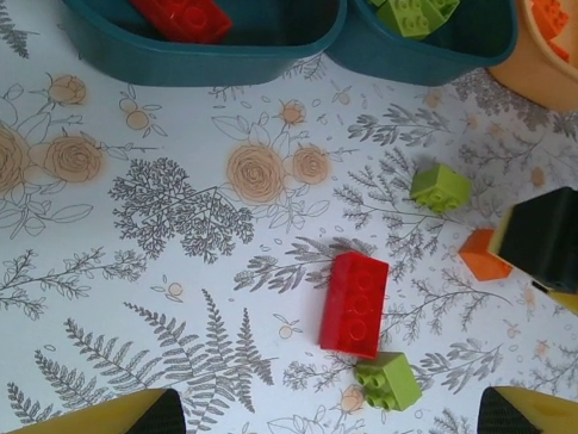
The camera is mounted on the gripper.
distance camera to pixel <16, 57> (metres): 0.26
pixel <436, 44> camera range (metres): 0.40
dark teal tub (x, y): <175, 66>
